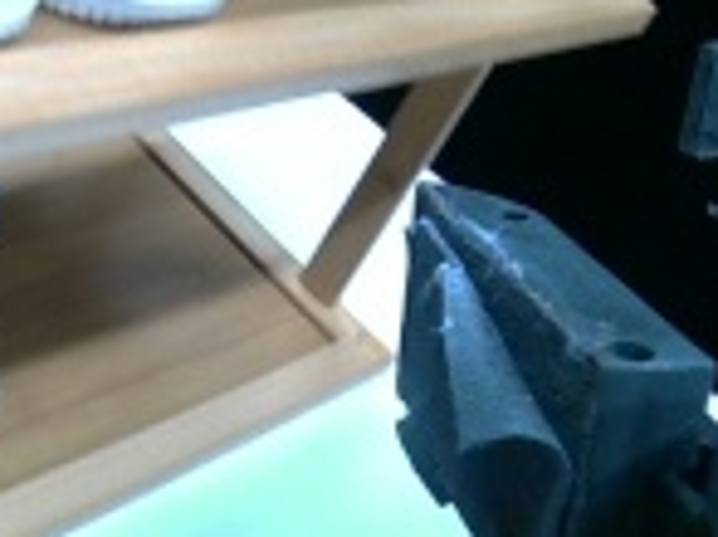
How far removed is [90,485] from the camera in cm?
35.4

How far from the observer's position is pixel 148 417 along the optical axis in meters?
0.392

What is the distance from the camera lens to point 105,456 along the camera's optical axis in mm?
365

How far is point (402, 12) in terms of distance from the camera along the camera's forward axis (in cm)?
28.5

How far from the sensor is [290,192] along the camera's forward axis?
552 millimetres

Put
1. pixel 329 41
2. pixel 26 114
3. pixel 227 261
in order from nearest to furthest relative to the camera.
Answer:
1. pixel 26 114
2. pixel 329 41
3. pixel 227 261

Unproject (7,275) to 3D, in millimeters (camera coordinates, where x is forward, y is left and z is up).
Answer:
(409, 140, -4)

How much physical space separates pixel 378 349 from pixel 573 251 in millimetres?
379

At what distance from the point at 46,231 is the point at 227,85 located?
0.240 metres

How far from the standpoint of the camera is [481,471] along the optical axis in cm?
8.8

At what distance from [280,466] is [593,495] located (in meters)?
0.337

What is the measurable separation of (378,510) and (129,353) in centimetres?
11.2

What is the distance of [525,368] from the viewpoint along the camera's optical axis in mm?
93

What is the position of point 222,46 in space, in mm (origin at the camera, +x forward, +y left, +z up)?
(232, 30, 49)

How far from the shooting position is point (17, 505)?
0.334 m

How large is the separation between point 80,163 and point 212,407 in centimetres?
14.9

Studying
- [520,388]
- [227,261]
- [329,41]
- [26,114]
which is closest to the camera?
[520,388]

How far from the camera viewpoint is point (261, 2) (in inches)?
10.44

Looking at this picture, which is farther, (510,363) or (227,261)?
(227,261)

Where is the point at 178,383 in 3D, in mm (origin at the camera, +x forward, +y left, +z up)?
(413, 71, -45)

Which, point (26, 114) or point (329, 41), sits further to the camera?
point (329, 41)

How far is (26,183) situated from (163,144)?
8.5 cm

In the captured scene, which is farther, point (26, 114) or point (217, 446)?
point (217, 446)
